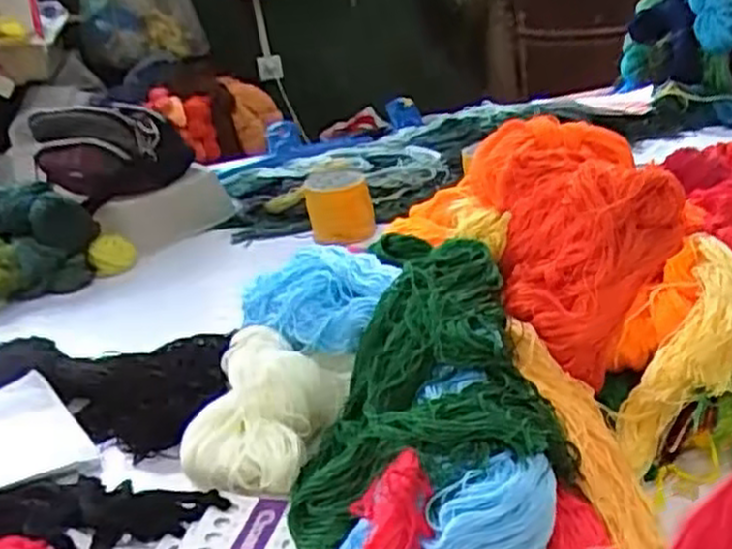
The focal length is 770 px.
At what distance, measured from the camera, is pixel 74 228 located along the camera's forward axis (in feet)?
3.473

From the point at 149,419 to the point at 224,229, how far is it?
46.9cm

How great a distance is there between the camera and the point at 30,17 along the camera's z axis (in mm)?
2342

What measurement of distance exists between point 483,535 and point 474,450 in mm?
55

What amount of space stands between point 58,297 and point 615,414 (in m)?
0.735

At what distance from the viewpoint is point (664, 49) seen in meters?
1.393

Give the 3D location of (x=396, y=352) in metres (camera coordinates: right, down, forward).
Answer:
(0.024, 0.057, 0.564)

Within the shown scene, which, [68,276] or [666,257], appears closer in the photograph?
[666,257]

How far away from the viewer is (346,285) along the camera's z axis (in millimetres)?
674

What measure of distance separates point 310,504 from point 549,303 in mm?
233

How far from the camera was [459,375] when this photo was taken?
53.4 cm

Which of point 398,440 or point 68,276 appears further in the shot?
point 68,276

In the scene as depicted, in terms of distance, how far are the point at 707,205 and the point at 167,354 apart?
0.519 meters

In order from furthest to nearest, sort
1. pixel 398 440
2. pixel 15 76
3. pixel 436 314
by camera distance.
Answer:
pixel 15 76
pixel 436 314
pixel 398 440

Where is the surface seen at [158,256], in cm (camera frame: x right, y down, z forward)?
(-27.9, -2.5, 111.6)

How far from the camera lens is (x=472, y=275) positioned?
633 mm

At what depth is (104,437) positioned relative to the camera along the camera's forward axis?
717 millimetres

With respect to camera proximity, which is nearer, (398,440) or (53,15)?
(398,440)

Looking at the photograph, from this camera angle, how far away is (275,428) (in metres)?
0.615

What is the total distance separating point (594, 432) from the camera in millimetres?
529

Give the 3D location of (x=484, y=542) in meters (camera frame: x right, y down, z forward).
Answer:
(0.069, 0.154, 0.439)

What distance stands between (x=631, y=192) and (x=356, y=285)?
246mm

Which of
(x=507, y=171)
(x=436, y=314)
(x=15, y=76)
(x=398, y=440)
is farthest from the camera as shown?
(x=15, y=76)
